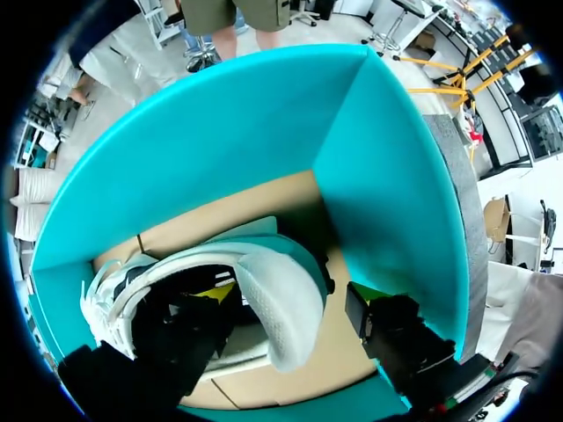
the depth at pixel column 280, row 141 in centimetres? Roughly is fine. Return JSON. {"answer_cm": 10}
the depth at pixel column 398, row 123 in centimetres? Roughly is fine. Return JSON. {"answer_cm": 5}
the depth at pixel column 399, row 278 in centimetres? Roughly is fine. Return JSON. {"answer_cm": 9}
